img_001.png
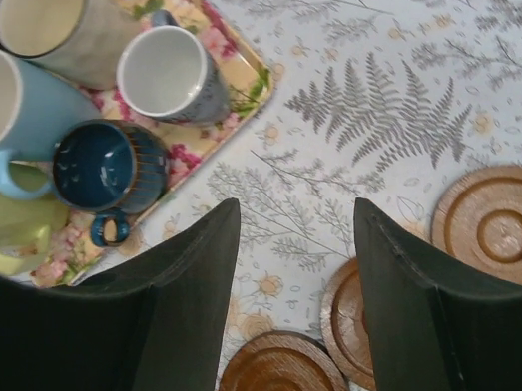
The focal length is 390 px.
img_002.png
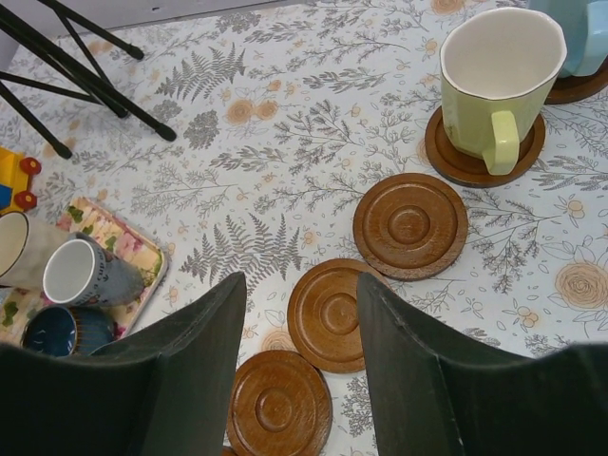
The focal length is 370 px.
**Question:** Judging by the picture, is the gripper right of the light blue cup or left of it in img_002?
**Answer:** left

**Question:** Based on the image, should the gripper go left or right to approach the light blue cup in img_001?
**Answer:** left

